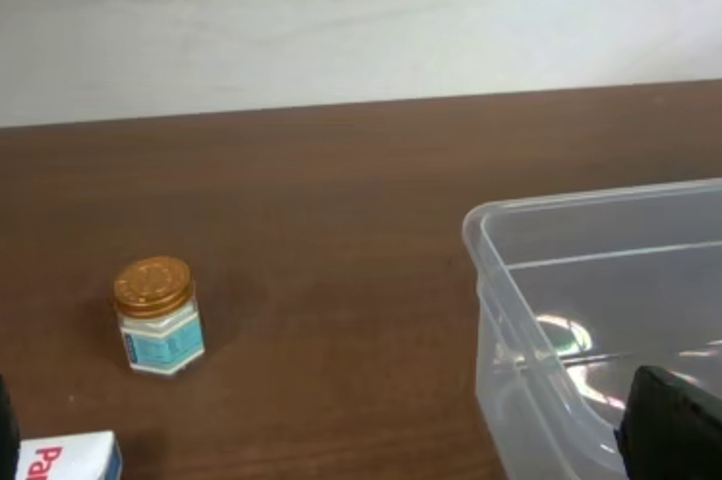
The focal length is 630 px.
* **object width the container at pixel column 153, row 287:** 4 cm
* **longest extent of the container at pixel column 153, row 287:** 6 cm
* **camera-to-container at pixel column 153, row 287 distance:** 31 cm
